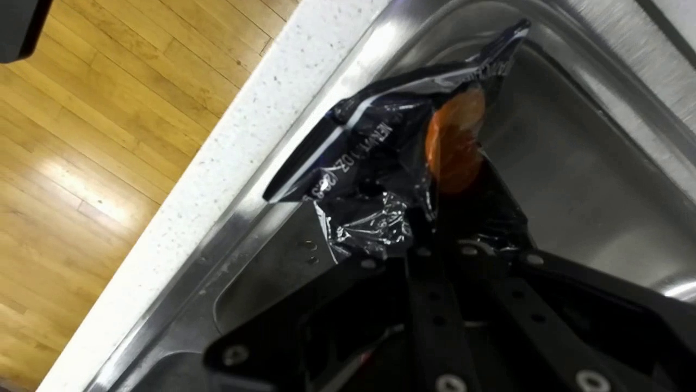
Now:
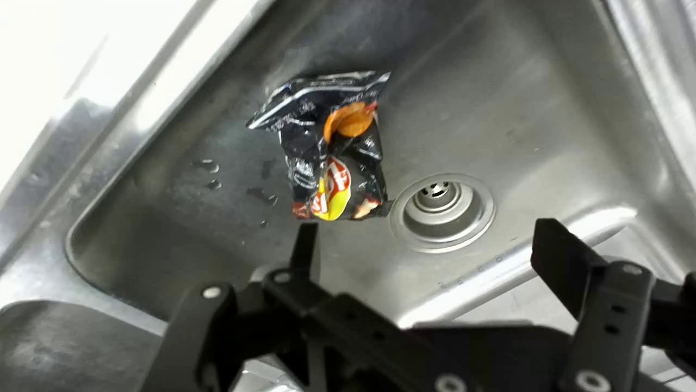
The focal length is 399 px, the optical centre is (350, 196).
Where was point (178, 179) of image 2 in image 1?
[285, 257]
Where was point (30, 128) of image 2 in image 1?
[205, 227]
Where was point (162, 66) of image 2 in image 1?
hidden
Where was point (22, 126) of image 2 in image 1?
[200, 226]
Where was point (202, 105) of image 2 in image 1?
hidden
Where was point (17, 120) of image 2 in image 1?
[198, 222]
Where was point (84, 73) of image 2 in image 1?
[243, 191]
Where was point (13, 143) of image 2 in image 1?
[193, 237]
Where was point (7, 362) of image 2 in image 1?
out of view
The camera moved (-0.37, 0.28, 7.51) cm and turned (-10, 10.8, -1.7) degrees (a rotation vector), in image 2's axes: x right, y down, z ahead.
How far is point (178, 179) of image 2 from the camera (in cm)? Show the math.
In image 1: (285, 257)
Lens distortion: small
Corrected for the turn = (285, 257) rotated by (10, -10.8, 1.7) degrees = (205, 185)
Parallax in x = 205 - 178 = 27 px
Pixels from centre = 205 - 350 = -145 px
Depth = (focal length × move right - pixels from centre × move ahead) / parallax = (399 × (-0.37) - (-145) × 7.51) / 27 = (-147.63 - (-1088.95)) / 27 = 941.32 / 27 = 34.9 cm
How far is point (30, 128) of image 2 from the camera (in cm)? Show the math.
In image 1: (205, 227)
Lens distortion: small
Corrected for the turn = (205, 227) rotated by (10, -10.8, 1.7) degrees = (112, 151)
Parallax in x = 112 - 30 = 82 px
Pixels from centre = 112 - 350 = -238 px
Depth = (focal length × move right - pixels from centre × move ahead) / parallax = (399 × (-0.37) - (-238) × 7.51) / 82 = (-147.63 - (-1787.38)) / 82 = 1639.75 / 82 = 20.0 cm
